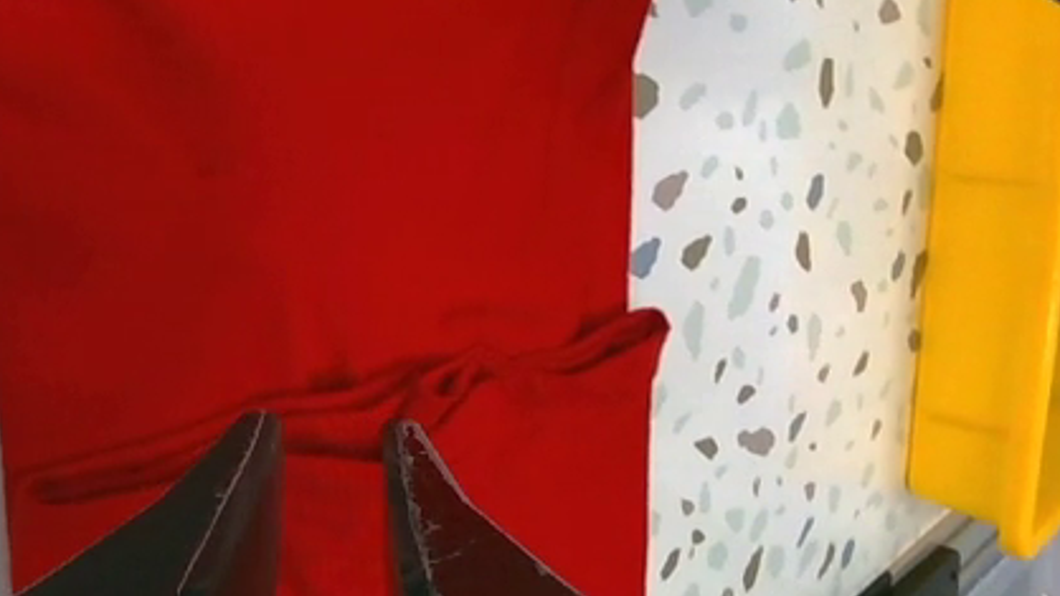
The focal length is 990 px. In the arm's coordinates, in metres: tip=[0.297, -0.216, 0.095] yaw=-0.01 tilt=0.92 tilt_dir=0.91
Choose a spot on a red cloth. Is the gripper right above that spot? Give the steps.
Red cloth: pixel (295, 34)
Where the gripper would land: (104, 336)
Gap right in the image ≈ 0.049 m
Gap up in the image ≈ 0.064 m
Image right, in the arm's axes = (cos(yaw), sin(yaw)) = (cos(-0.01), sin(-0.01)) = (1.000, -0.010)
Image up, in the arm's axes = (-sin(yaw), cos(yaw)) = (0.010, 1.000)
Move = gap right × image right + gap up × image up = 0.049 × (1.000, -0.010) + 0.064 × (0.010, 1.000) = (0.050, 0.064) m
New position = tip + move = (0.297, -0.216) + (0.050, 0.064) = (0.347, -0.152) m
Length of the move = √(0.050² + 0.064²) = 0.081 m
Lined up (within 0.02 m)? 0.081 ≥ 0.02, so no
